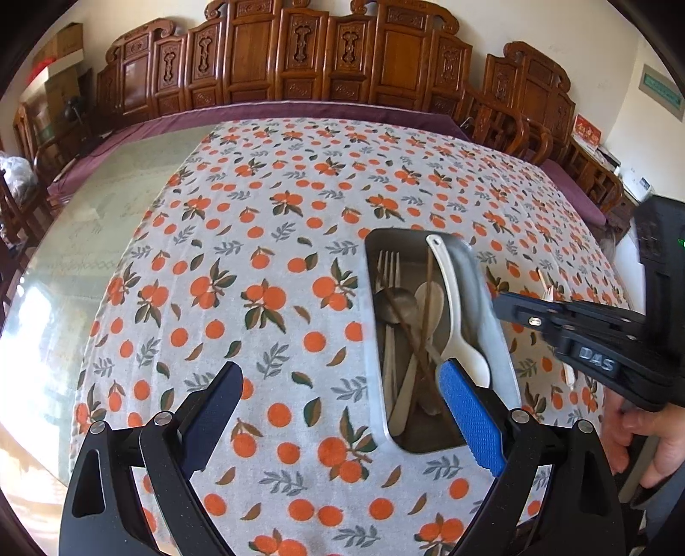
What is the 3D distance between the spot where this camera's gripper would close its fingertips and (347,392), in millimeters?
104

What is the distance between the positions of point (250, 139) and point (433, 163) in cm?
38.5

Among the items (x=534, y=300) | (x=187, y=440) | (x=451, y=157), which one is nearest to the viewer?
(x=187, y=440)

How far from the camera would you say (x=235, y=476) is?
16.5 centimetres

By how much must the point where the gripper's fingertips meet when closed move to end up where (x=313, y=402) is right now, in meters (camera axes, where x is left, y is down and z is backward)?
(0.025, 0.061, -0.080)

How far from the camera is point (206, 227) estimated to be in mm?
313

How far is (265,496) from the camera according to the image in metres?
0.159

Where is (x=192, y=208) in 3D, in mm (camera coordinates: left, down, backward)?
(222, -122, -333)

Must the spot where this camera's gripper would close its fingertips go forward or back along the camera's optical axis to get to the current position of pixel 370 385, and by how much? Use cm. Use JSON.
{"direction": "forward", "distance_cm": 8.4}

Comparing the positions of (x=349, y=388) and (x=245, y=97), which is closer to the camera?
(x=349, y=388)

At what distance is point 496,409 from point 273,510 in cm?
19.2

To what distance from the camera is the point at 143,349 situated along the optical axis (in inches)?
8.38

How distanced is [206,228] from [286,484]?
12.24 inches

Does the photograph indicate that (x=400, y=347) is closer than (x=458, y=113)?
Yes

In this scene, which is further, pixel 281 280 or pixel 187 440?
pixel 281 280

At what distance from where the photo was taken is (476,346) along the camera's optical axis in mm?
243

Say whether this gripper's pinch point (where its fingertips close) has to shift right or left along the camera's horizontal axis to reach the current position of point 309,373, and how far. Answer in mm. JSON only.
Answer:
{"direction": "left", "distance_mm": 29}

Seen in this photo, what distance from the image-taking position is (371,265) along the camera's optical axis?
28.7cm

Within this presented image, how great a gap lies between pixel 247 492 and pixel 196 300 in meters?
0.197

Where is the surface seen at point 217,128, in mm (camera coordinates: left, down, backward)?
(307, -400, -506)

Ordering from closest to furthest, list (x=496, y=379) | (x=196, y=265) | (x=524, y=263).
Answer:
1. (x=496, y=379)
2. (x=196, y=265)
3. (x=524, y=263)

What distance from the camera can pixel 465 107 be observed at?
0.933 metres

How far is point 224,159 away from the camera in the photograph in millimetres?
417

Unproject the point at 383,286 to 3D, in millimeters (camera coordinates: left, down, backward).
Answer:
(-44, -5, -279)

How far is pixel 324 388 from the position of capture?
0.718ft

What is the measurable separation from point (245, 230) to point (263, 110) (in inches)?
35.19

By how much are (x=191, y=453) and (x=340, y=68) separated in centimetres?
134.5
